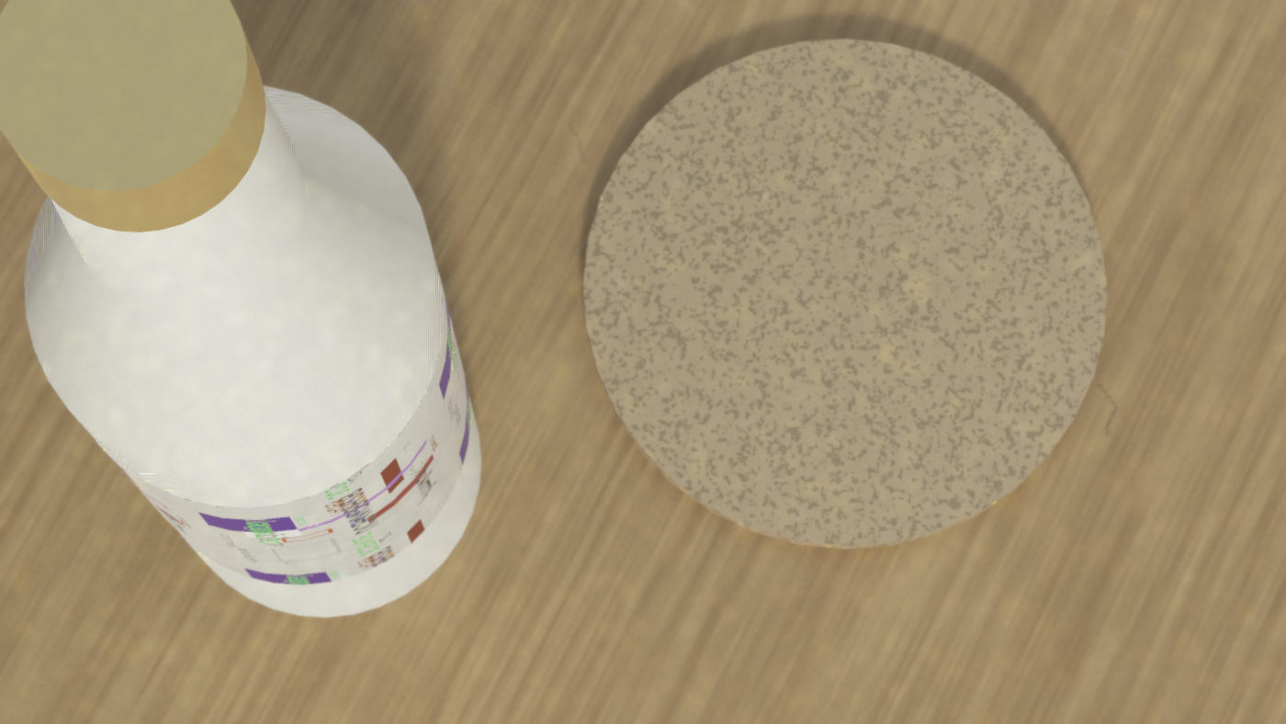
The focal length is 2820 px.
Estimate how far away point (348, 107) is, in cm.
56.5
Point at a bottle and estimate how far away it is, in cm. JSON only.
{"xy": [238, 302], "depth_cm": 37.2}
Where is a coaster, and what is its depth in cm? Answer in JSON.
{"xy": [844, 293], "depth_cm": 55.3}
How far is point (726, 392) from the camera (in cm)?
54.8
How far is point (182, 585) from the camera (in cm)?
54.3
